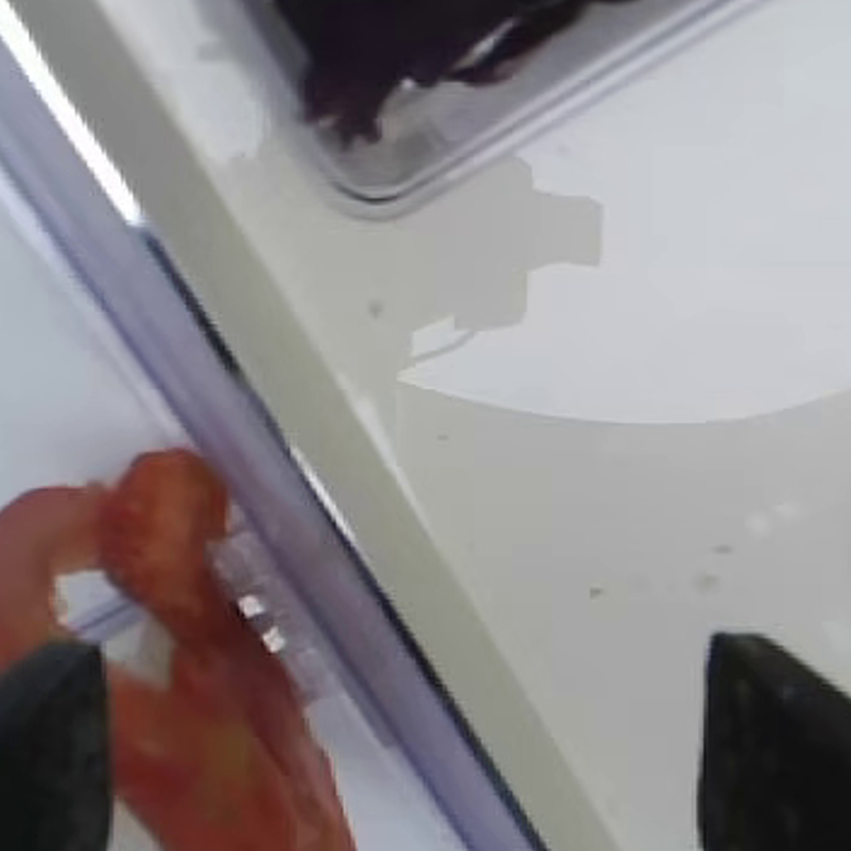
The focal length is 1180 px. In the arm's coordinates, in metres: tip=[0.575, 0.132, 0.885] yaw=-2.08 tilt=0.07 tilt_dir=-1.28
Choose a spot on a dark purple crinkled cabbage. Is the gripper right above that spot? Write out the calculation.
Dark purple crinkled cabbage: pixel (388, 8)
Going straight down, the gripper lands at: (374, 428)
Offset right in the image ≈ 0.001 m
Offset up in the image ≈ 0.070 m
Image right, in the arm's axes = (cos(yaw), sin(yaw)) = (cos(-2.08), sin(-2.08)) = (-0.487, -0.873)
Image up, in the arm's axes = (-sin(yaw), cos(yaw)) = (0.873, -0.487)
Move = offset right × image right + offset up × image up = 0.001 × (-0.487, -0.873) + 0.070 × (0.873, -0.487) = (0.061, -0.035) m
Goal = tip + move = (0.575, 0.132) + (0.061, -0.035) = (0.636, 0.097) m
Length of the move = √(0.061² + (-0.035)²) = 0.070 m
Lined up (within 0.02 m)? 0.070 ≥ 0.02, so no
